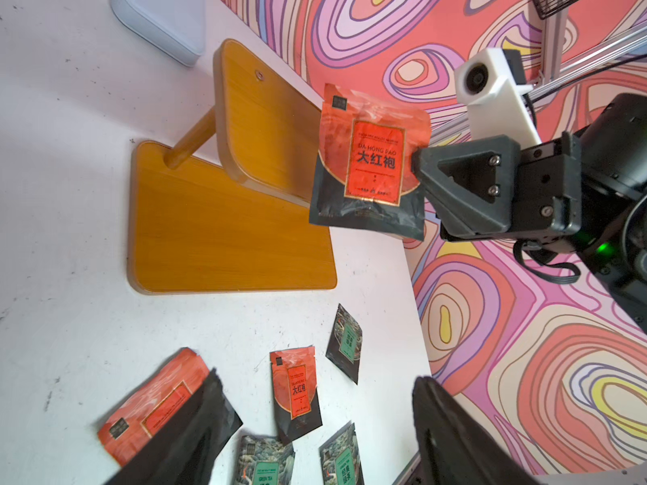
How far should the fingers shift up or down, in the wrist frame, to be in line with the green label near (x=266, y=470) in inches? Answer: 8.6 inches down
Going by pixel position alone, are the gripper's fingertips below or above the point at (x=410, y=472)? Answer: above
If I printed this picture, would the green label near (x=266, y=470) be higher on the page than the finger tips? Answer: no
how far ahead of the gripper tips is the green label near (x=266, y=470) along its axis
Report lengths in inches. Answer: ~3.0 inches
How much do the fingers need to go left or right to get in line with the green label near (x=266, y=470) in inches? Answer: 2.0 inches left
